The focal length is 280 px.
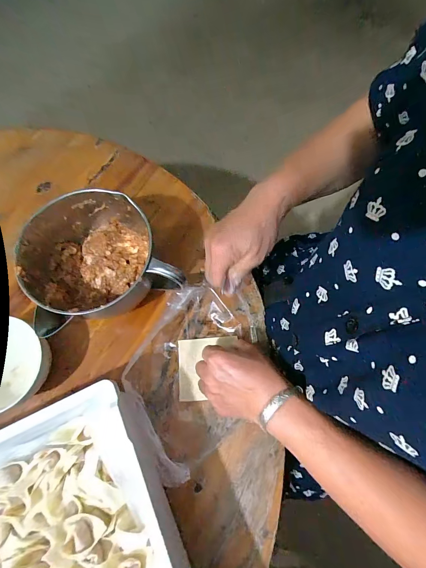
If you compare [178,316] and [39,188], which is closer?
[178,316]

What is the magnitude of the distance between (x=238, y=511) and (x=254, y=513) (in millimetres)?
18

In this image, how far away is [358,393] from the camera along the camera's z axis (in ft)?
0.672

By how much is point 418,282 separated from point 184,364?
0.287 meters

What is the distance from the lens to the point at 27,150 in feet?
1.710

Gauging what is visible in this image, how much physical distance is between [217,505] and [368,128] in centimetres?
46.7

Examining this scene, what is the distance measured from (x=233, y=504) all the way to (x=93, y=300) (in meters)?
0.306

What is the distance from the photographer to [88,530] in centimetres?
29.8

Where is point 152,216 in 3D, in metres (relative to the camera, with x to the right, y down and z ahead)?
(-0.097, -0.109, 0.460)

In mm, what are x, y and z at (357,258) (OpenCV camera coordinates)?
(104, -19, 206)

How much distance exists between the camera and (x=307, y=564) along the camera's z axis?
30.44 inches

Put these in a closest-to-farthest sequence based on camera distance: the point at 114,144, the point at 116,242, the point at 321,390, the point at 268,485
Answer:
the point at 321,390 → the point at 268,485 → the point at 116,242 → the point at 114,144

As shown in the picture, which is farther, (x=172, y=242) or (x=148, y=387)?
(x=172, y=242)

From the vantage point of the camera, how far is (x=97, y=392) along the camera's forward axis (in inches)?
11.68

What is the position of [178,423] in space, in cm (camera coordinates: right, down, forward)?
(-4.4, 17.9, 36.6)

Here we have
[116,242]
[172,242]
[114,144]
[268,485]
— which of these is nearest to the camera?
[268,485]

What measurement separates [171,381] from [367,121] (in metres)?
0.394

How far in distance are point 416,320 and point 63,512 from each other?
39.9 cm

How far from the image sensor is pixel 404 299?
0.180m

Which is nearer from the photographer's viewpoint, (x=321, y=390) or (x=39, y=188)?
(x=321, y=390)

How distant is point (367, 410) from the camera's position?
196 millimetres

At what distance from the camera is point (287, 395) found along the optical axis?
11.25 inches

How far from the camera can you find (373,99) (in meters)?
0.307
